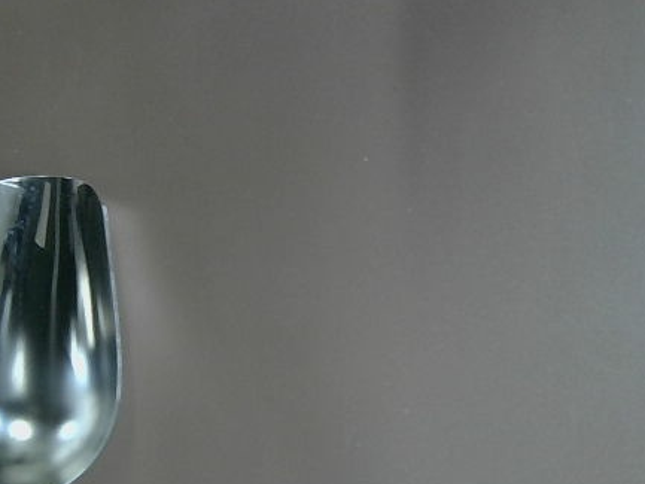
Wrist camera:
> how far away is the point at (206,474) from the camera in this shot
Round it.
0.33 m
> depth from camera for the point at (40,306)
Round it.
0.31 m
> how far the point at (520,456) from the point at (142,451)
Round it.
0.18 m
> How far from the camera would you say the point at (94,311) is? Round it.
0.31 m
